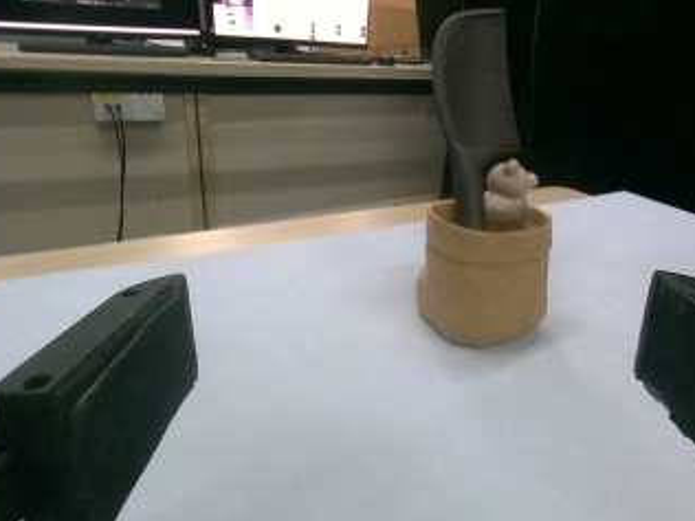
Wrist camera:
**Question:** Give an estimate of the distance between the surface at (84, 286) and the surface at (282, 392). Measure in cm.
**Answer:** About 18.0 cm, straight-line.

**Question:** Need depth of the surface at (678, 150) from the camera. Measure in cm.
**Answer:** About 104.7 cm from the camera.

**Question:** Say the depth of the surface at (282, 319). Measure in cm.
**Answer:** Somewhere near 31.3 cm.

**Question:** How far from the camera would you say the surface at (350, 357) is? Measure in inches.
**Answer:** Close to 11.1 in.

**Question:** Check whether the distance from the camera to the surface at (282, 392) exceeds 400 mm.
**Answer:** No.

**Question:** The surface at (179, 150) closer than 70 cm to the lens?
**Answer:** No.

